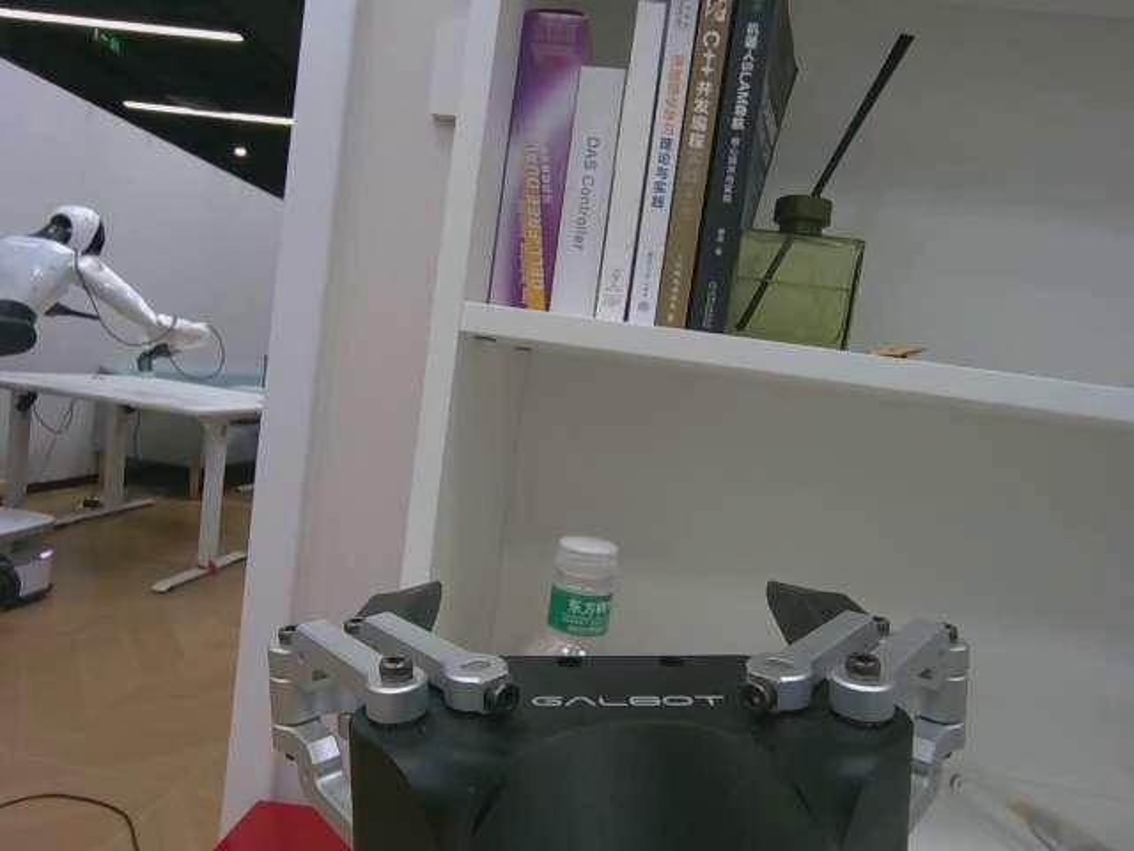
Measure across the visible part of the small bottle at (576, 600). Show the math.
Real size ≈ 4.0 cm
Edges: (551, 592), (610, 611)
Size in the image = sqrt((610 - 551)^2 + (611 - 592)^2) = 62 px
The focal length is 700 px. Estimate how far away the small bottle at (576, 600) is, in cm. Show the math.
Distance = focal length * real size / size in the image = 700 * 4.0 / 62 = 45.2 cm
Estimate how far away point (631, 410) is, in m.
0.646
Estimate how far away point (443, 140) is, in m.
0.657
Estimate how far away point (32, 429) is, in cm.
355.1
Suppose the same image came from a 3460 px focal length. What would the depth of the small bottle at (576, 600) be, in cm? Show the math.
Distance = focal length * real size / size in the image = 3460 * 4.0 / 62 = 223.2 cm
